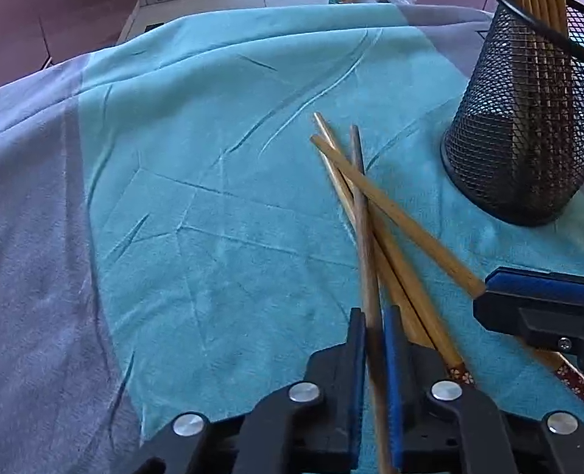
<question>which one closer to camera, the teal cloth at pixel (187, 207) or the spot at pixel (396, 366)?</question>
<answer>spot at pixel (396, 366)</answer>
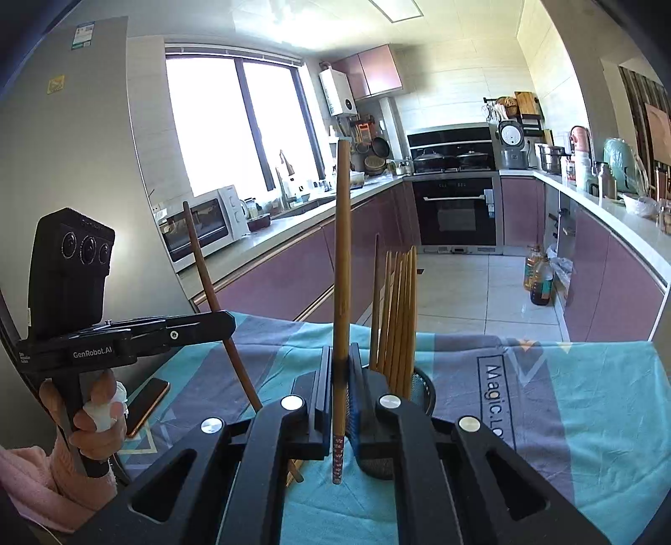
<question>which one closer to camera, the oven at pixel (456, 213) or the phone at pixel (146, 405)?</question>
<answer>phone</answer>
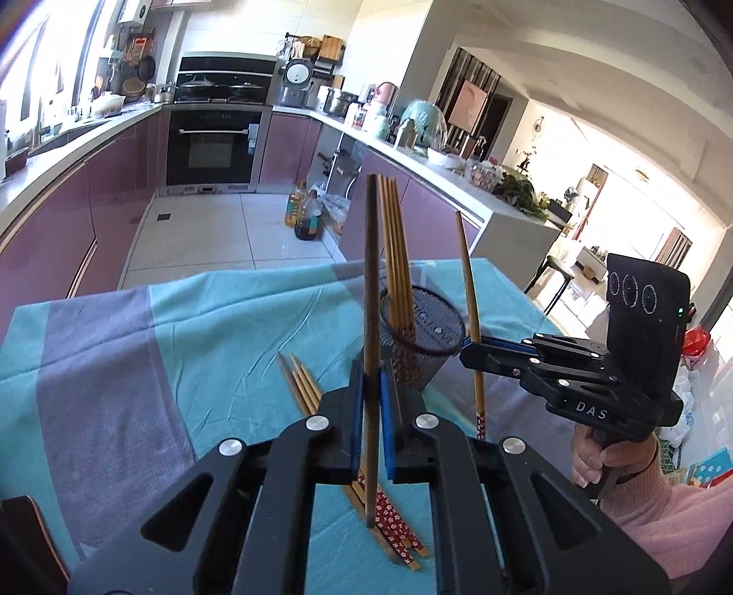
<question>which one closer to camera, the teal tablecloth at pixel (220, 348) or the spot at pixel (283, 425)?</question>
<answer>spot at pixel (283, 425)</answer>
